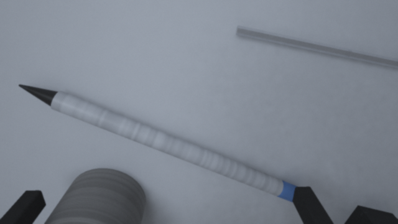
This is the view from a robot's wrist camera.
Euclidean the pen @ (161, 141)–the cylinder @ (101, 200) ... 34 mm
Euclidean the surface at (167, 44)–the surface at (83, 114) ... 44 mm
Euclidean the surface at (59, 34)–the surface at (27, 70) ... 21 mm
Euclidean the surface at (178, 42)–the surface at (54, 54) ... 50 mm
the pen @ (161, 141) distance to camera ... 104 mm
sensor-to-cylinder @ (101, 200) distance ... 100 mm
